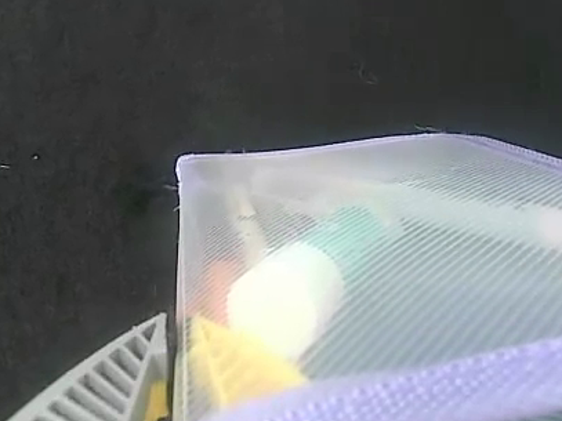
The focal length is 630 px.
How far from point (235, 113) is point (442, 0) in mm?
98

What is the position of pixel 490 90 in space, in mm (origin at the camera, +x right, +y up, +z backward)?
(88, 50, -271)

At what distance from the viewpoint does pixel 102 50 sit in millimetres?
248

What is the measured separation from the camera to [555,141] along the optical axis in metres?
0.276

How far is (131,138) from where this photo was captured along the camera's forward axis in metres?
0.250

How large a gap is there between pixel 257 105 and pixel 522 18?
0.118 meters

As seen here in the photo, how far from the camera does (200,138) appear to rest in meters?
0.253

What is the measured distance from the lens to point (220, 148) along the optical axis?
253 mm

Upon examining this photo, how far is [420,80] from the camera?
0.873 feet

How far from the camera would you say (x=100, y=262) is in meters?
0.247

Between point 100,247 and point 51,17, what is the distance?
0.304 ft

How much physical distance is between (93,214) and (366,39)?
0.132m

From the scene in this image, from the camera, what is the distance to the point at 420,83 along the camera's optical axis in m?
0.266

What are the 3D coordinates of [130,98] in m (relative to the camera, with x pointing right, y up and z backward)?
(-0.061, 0.045, -0.251)

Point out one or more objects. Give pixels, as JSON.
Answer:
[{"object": "stationery", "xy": [289, 293]}]
